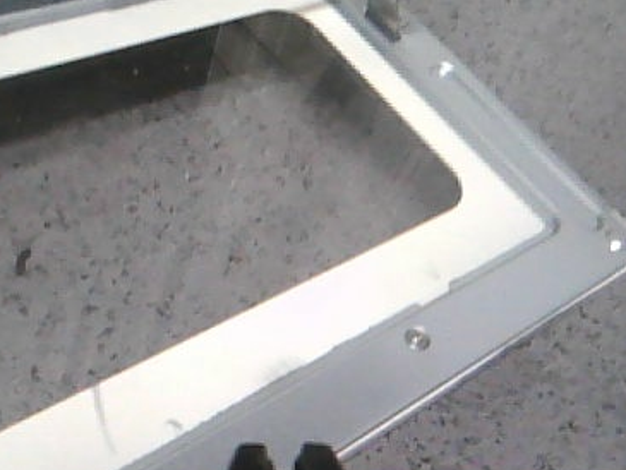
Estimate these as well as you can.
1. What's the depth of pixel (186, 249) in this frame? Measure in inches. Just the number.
9.3
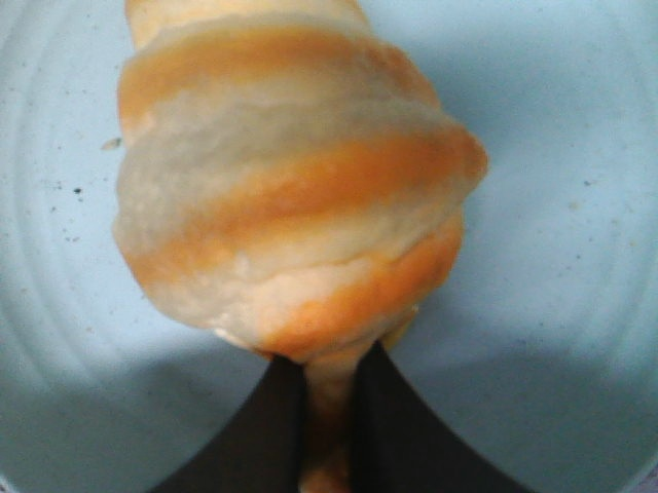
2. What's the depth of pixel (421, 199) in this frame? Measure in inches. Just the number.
3.8
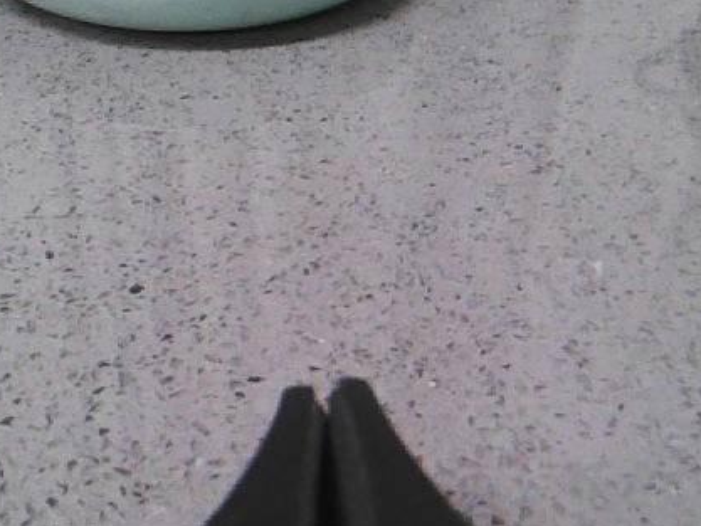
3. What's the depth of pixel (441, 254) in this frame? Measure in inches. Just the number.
8.6
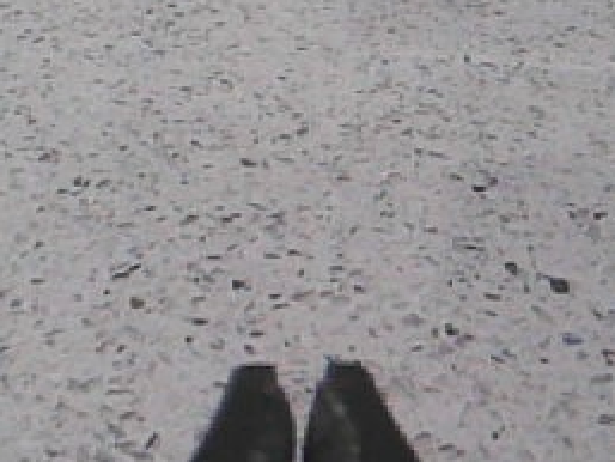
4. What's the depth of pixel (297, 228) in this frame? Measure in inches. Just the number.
8.0
